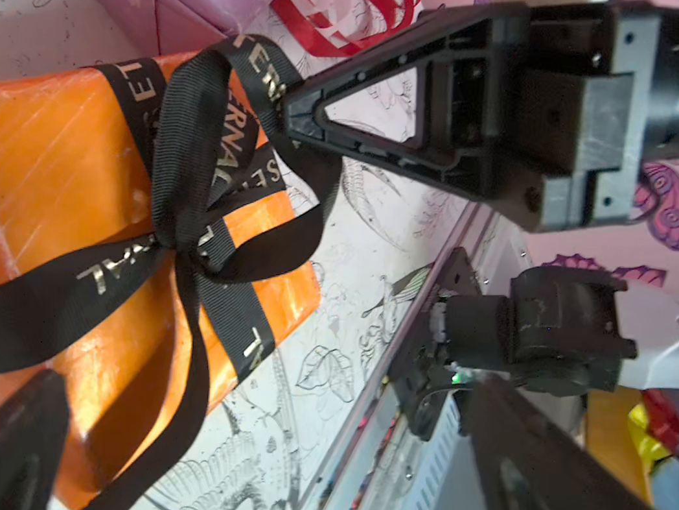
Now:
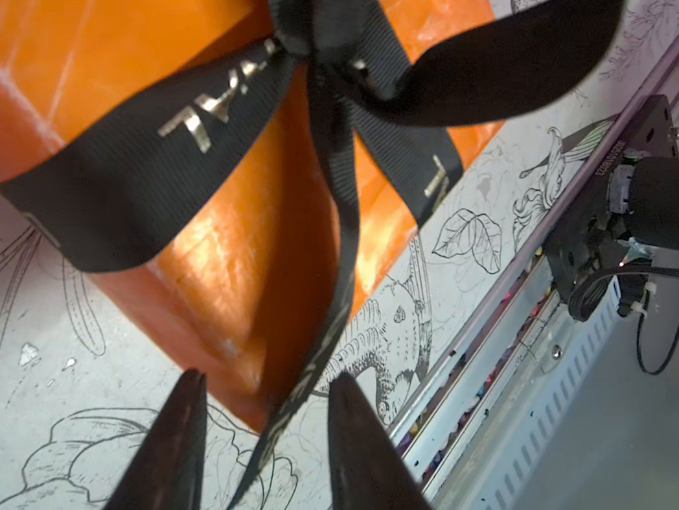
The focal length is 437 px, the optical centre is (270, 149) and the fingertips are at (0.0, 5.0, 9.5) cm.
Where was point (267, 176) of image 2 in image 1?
[136, 319]
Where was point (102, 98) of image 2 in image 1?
[49, 252]
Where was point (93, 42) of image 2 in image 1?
[53, 221]
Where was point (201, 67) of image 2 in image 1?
[109, 243]
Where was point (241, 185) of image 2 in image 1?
[119, 321]
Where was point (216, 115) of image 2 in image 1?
[113, 272]
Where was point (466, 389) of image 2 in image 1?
out of view
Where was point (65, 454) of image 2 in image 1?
out of view
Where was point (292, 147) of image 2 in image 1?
[156, 304]
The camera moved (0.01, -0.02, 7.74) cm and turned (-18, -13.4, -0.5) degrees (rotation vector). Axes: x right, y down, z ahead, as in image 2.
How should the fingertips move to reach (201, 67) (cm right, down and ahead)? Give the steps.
Match in image 1: (109, 243)
Lens distortion: small, but non-square pixels can throw off triangulation
Estimated depth ≈ 8.5 cm
Right of the camera = (x - centre x) × depth / focal length = (201 - 270) × 8.5 / 437 = -1.3 cm
Down from the camera = (y - centre y) × depth / focal length = (67 - 149) × 8.5 / 437 = -1.6 cm
Offset = (right, down, depth) - fingertips = (-1.3, -1.6, 8.5) - (0.0, 5.0, 9.5) = (-1.3, -6.6, -1.0) cm
Between the fingers? no
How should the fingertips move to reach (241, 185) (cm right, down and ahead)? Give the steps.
Match in image 1: (119, 321)
Lens distortion: small, but non-square pixels can throw off triangulation
Estimated depth ≈ 9.1 cm
Right of the camera = (x - centre x) × depth / focal length = (241 - 270) × 9.1 / 437 = -0.6 cm
Down from the camera = (y - centre y) × depth / focal length = (185 - 149) × 9.1 / 437 = 0.7 cm
Offset = (right, down, depth) - fingertips = (-0.6, 0.7, 9.1) - (0.0, 5.0, 9.5) = (-0.6, -4.3, -0.4) cm
Between the fingers? no
